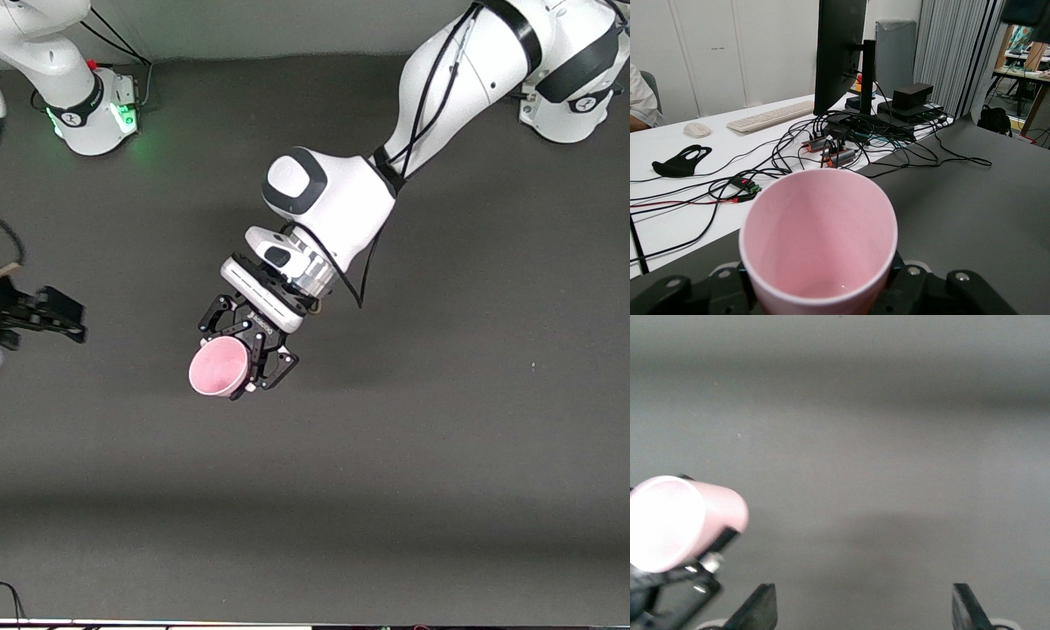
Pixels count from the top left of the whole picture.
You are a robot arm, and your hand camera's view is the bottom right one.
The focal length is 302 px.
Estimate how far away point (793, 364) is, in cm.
54.7
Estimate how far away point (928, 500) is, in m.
0.528
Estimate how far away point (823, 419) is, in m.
0.546
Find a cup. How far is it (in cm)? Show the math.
Position in the image: (682, 521)
Edge pixels: (688, 479), (688, 560)
Size in the image = 560 - 479 = 81 px
Actual size ≈ 6.9 cm
Depth = focal length * actual size / size in the image = 302 * 6.9 / 81 = 25.7 cm
